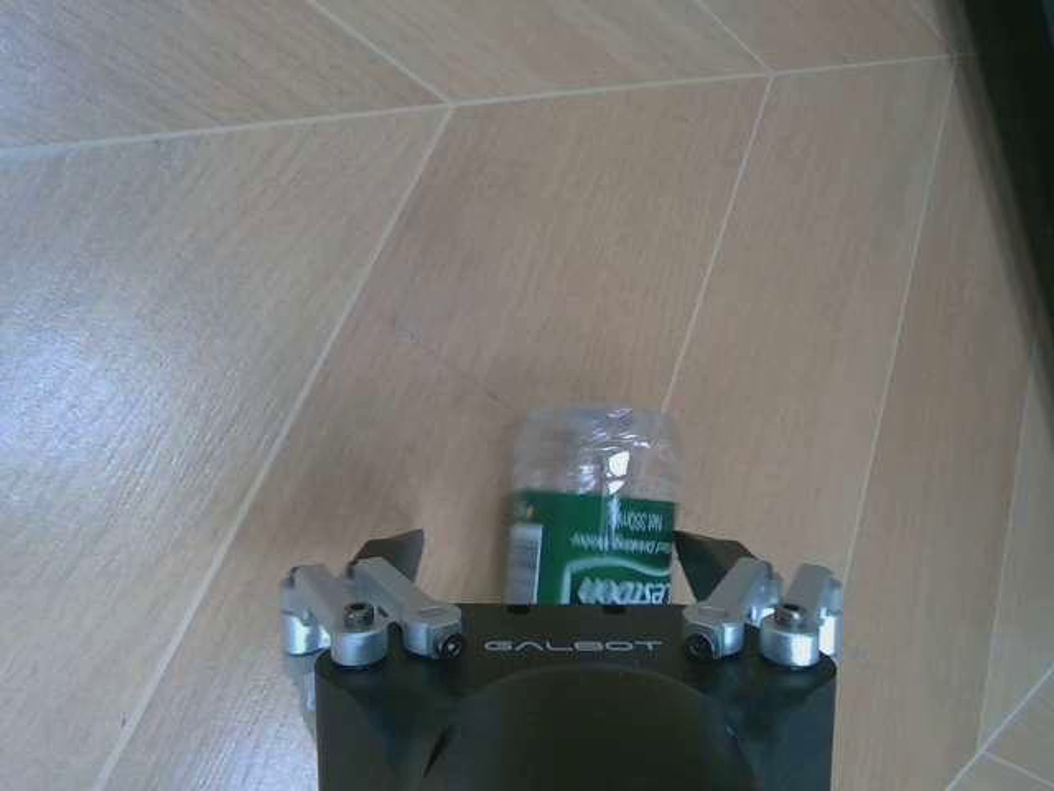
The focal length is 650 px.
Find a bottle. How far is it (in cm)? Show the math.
Pixel: (593, 478)
Opposite edges: (508, 501), (678, 513)
Size in the image = √((678 - 508)² + (513 - 501)²) = 170 px
Real size ≈ 6.0 cm
Depth = focal length × real size / size in the image = 650 × 6.0 / 170 = 22.9 cm
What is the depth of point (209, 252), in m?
0.211
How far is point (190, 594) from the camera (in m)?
0.199
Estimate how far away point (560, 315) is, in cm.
27.2
